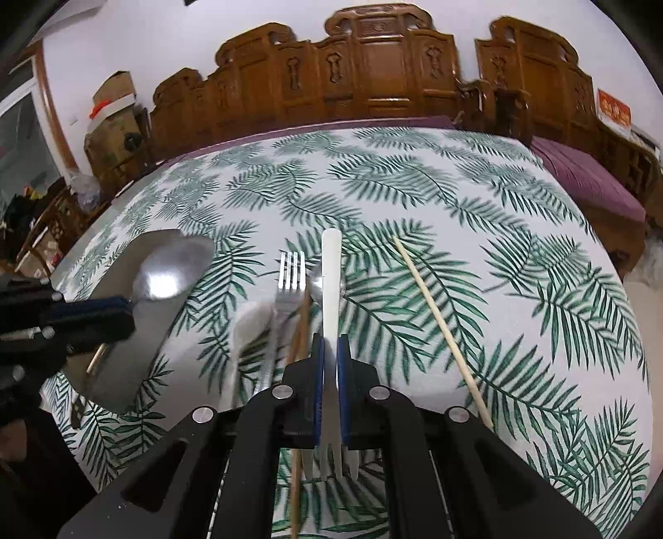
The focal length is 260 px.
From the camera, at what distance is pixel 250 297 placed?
231mm

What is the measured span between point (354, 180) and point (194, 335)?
11.56 inches

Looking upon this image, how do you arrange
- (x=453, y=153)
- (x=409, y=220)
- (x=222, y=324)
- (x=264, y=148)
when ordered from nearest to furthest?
(x=222, y=324), (x=409, y=220), (x=453, y=153), (x=264, y=148)

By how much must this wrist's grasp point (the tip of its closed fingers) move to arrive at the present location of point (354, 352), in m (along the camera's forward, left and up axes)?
(0.050, -0.017, -0.016)

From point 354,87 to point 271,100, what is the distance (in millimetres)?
464

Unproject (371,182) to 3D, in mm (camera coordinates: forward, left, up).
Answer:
(344, -59, 140)

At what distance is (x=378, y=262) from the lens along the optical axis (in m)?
0.23

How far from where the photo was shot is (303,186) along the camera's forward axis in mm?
370

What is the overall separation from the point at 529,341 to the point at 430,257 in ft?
0.40

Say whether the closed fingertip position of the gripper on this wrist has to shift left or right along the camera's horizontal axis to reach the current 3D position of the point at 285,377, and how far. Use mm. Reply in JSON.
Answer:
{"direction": "left", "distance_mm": 18}

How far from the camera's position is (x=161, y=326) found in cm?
21.2

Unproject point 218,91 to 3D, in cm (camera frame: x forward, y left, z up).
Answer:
(113.8, 68.0, 115.4)

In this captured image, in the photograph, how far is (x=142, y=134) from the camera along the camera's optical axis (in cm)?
137.2

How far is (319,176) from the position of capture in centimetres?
38.5

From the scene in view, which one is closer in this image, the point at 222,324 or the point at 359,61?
the point at 222,324

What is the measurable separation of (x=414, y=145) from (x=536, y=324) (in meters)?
0.41

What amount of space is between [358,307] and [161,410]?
19.4 cm

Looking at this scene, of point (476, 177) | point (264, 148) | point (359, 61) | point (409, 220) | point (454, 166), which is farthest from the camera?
point (359, 61)

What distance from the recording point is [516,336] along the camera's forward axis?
15.6 centimetres

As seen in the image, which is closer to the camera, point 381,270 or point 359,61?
point 381,270

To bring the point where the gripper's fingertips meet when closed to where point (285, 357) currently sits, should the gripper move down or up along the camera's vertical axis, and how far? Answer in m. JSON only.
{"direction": "down", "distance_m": 0.022}

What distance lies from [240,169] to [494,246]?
0.51 m

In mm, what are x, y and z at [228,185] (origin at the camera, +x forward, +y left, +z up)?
(445, 198, 182)

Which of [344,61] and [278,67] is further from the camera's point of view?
[278,67]

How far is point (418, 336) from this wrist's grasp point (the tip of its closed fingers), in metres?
0.08

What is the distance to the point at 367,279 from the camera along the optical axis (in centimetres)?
22.3

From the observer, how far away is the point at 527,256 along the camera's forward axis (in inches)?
8.03
